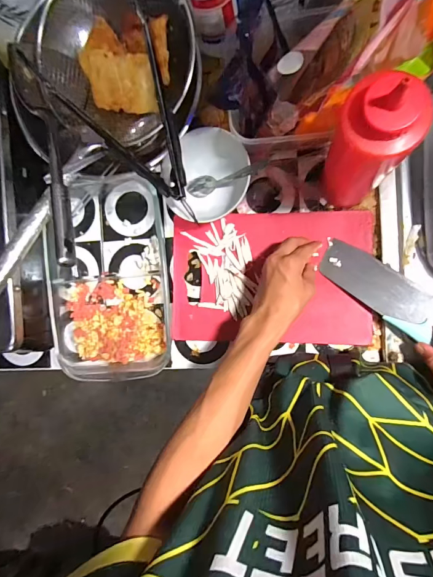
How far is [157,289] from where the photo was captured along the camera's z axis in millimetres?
518

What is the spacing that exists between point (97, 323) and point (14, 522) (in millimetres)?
1417

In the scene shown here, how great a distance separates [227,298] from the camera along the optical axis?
1.625 feet

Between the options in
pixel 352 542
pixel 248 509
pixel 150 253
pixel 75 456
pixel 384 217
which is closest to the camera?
pixel 352 542

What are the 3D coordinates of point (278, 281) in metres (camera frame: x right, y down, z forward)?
(0.074, -0.009, 0.407)

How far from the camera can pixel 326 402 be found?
0.366 metres

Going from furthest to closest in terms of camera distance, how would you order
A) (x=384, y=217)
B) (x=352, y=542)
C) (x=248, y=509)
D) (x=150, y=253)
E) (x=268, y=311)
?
(x=150, y=253) → (x=384, y=217) → (x=268, y=311) → (x=248, y=509) → (x=352, y=542)

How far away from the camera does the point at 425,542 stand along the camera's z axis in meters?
0.234

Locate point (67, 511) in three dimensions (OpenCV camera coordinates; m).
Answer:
(-0.597, 0.900, 1.402)

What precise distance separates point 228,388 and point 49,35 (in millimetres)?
504

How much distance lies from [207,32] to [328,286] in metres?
0.363

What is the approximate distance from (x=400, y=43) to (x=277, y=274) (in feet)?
0.921

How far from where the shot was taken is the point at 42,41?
1.492ft

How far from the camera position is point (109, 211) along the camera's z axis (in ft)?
1.756

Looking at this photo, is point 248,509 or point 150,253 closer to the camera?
point 248,509

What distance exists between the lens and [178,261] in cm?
50.8

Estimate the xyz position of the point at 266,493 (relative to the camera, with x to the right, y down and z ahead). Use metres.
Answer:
(0.041, 0.166, 0.275)

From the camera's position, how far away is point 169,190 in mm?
412

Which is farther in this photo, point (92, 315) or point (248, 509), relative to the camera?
point (92, 315)

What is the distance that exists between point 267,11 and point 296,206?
22.2 centimetres

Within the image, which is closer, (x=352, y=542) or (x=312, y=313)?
(x=352, y=542)

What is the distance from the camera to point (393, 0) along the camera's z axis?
24.9 centimetres

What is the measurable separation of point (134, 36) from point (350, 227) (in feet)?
1.216
